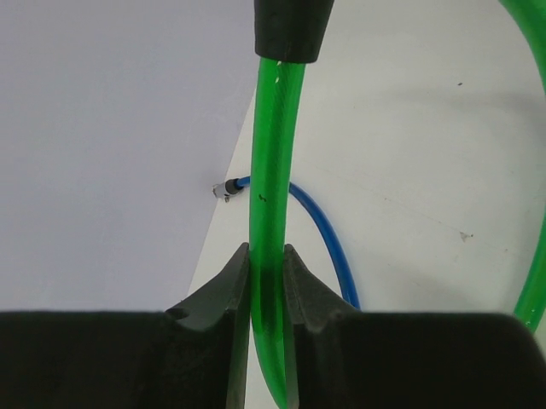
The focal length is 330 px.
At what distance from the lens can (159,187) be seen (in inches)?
21.51

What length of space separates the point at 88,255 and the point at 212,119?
0.300m

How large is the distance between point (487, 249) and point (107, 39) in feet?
1.660

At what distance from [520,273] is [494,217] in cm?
3.7

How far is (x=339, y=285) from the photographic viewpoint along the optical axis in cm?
30.9

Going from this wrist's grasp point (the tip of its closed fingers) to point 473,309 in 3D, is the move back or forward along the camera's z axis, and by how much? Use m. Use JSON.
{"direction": "forward", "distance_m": 0.056}

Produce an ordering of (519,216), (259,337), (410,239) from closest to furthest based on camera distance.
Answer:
(259,337)
(519,216)
(410,239)

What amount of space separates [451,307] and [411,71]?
196 mm

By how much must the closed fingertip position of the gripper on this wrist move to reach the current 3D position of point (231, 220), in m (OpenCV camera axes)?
(-0.067, -0.001, 0.387)

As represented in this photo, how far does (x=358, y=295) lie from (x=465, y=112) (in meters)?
0.166

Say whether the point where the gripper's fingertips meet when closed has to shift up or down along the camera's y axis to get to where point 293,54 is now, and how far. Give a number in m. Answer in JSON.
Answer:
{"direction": "up", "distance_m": 0.057}

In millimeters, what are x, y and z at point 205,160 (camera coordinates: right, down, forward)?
(-120, -83, 565)

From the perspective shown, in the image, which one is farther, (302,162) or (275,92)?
(302,162)

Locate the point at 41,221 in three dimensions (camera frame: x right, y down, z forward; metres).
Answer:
(-0.347, 0.017, 0.485)

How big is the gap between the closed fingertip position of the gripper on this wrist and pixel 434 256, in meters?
0.145

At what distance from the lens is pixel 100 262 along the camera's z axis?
1.788 feet

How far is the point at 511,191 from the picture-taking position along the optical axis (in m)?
0.200

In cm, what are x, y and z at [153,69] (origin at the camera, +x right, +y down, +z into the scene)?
(-18.0, -20.6, 48.4)

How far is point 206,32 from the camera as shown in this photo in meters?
0.498

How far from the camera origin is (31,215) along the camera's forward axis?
47.7 cm

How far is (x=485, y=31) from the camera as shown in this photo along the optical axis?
0.233 meters

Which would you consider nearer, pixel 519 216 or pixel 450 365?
pixel 450 365

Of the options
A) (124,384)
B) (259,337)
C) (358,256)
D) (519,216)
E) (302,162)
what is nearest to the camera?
(124,384)

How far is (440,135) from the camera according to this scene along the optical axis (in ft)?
0.815

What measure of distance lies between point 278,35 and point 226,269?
71 millimetres

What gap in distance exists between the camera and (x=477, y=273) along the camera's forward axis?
0.682 feet

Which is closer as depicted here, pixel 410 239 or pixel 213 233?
pixel 410 239
